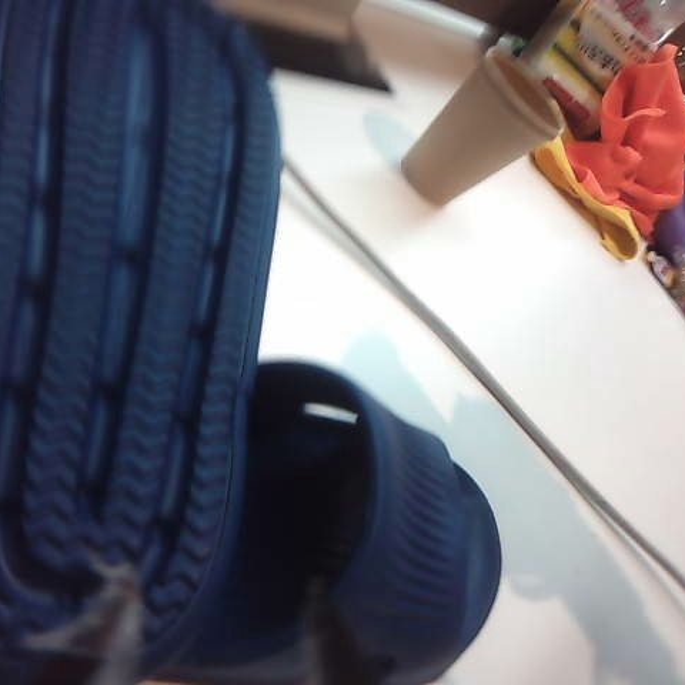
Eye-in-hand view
sideways offset of the slipper at pixel 73,431 from fingertips: 4.8 centimeters left
forward distance from the fingertips along the tool axis to the slipper at pixel 73,431: 7.6 centimeters
